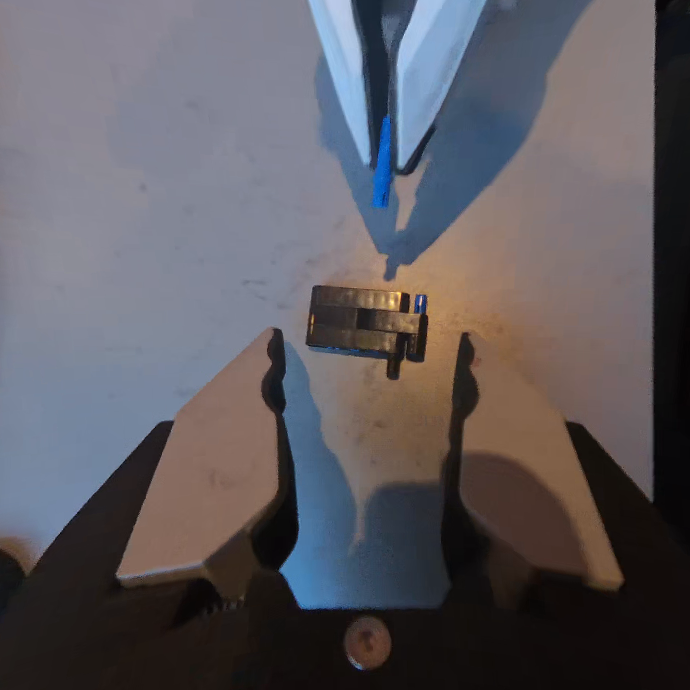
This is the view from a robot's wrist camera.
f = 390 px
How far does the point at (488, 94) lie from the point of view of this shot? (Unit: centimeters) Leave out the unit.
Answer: 16.3
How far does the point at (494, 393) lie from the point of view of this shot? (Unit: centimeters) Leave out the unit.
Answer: 9.6
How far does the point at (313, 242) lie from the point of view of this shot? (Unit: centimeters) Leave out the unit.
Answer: 16.8
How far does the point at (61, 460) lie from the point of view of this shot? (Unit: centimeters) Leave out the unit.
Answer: 17.5
